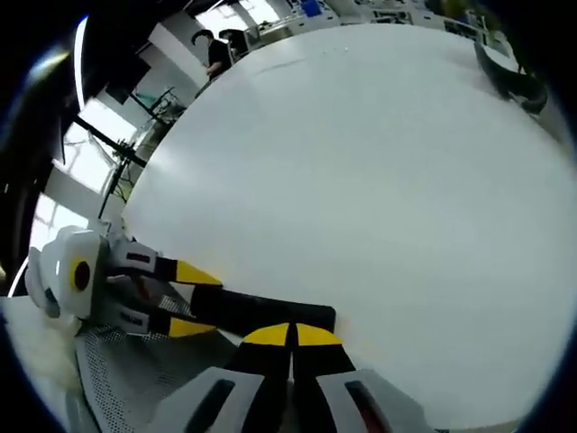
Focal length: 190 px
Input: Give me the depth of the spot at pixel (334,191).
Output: From where the picture was taken, the spot at pixel (334,191) is about 16.4 centimeters away.
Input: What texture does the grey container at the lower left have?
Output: Small holes, like a mesh
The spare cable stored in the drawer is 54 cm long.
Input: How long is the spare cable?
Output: 54 cm
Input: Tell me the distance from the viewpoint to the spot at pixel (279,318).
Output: From the lens, the spot at pixel (279,318) is about 13.0 centimeters away.
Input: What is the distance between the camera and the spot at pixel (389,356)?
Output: As far as I can tell, the spot at pixel (389,356) is 9.7 centimeters from the camera.
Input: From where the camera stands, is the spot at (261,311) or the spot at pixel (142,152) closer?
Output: Looking at the spot at (261,311) and the spot at pixel (142,152), the camera sits closer to the spot at (261,311).
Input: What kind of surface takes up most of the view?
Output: A smooth white tabletop
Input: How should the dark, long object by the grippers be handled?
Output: Hold it firmly but gently near its middle so that it doesn't slip or tip.
